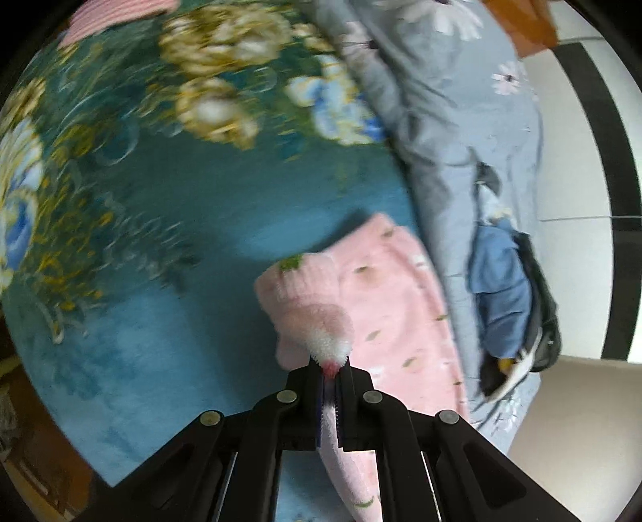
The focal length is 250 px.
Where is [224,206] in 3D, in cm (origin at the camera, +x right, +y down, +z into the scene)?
(-11.0, -8.1, 25.3)

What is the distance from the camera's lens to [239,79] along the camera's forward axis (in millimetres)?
249

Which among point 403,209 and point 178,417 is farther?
point 403,209

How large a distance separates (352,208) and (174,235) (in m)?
0.236

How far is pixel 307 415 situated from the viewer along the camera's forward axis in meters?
0.077

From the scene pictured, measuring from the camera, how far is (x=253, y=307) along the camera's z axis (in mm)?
271

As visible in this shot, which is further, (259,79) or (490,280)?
(490,280)

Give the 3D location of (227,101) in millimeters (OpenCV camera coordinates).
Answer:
(-124, -232, 245)

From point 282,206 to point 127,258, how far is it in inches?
7.49

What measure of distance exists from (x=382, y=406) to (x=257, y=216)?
0.250 meters

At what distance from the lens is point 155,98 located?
0.195 meters

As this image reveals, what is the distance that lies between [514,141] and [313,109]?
0.609 meters

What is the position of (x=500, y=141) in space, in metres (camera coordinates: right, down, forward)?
(0.467, -0.363, 0.449)

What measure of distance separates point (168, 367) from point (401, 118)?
484 mm

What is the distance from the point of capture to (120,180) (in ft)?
0.616

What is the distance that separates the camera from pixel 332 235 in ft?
1.071

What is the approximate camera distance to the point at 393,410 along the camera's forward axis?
7.2cm

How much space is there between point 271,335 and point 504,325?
18.26 inches

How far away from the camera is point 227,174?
253 millimetres

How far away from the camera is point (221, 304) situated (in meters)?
0.252

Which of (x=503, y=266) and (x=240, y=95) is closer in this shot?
(x=240, y=95)
